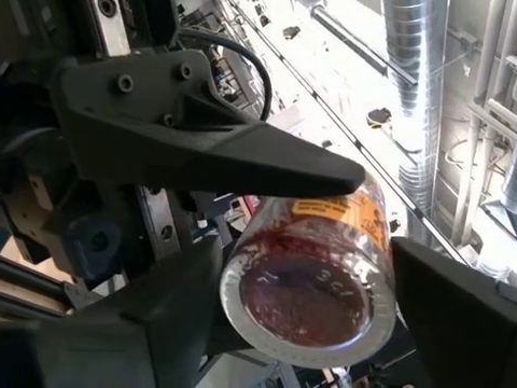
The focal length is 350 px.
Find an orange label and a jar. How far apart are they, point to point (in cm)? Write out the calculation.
Orange label: pixel (353, 209), depth ≈ 8.8 cm
Jar: pixel (307, 296), depth ≈ 8.0 cm
Difference in the image plane ≈ 2.3 cm
Depth difference = 8.8 − 8.0 = 0.8 cm
Distance = √(difference in the image plane² + depth difference²) = √(2.3² + 0.8²) = 2.4 cm
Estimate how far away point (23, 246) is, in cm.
15.2
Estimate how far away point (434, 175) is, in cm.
395.8
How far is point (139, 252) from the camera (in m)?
0.139
